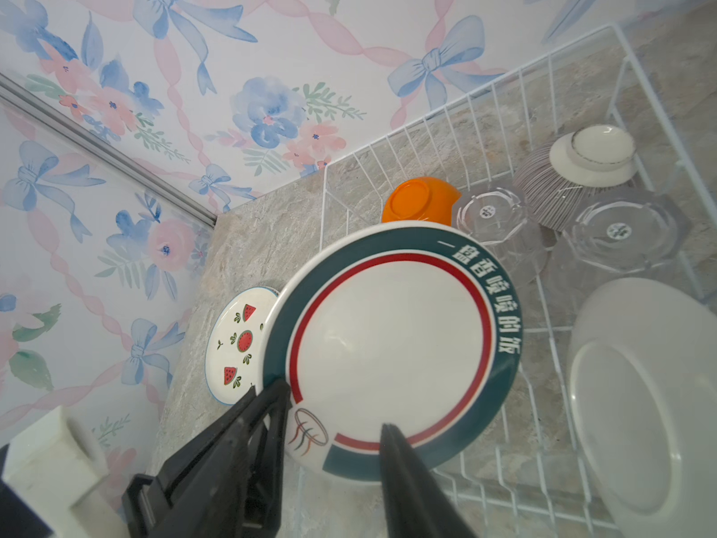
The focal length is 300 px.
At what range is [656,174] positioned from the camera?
363 millimetres

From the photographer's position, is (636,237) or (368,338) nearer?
(368,338)

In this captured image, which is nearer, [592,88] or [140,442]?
[592,88]

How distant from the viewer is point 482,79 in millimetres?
518

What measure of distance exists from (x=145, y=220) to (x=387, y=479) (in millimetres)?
860

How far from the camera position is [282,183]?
28.62 inches

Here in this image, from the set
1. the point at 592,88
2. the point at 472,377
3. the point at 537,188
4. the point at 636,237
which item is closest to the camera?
the point at 472,377

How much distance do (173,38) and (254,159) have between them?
25.4cm

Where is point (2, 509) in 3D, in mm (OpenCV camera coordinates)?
(-122, 78, 85)

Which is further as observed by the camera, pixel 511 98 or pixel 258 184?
pixel 258 184

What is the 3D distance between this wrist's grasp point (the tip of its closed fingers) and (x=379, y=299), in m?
0.118

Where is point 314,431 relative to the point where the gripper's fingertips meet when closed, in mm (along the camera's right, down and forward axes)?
(-16, 56, 115)

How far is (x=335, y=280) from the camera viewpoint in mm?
185

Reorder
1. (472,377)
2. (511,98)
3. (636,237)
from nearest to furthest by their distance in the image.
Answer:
(472,377) < (636,237) < (511,98)

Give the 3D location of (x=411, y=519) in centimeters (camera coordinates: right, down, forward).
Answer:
(1.1, 5.2, 6.9)

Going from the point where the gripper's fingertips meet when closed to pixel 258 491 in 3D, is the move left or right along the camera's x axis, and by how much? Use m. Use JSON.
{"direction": "left", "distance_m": 0.044}

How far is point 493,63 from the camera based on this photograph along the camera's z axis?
49.9cm

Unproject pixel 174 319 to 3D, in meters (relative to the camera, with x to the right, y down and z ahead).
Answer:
(-0.495, 0.127, 0.741)

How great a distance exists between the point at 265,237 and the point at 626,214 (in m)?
0.589

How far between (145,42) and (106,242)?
0.414m

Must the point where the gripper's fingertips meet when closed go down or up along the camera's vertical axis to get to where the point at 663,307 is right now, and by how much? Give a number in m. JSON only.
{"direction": "up", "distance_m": 0.030}

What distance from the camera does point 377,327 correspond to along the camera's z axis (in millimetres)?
211

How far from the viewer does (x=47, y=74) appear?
1.601ft

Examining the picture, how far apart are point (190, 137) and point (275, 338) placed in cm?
63.1

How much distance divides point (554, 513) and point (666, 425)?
0.159m

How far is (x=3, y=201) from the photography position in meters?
0.476

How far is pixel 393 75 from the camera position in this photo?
513mm
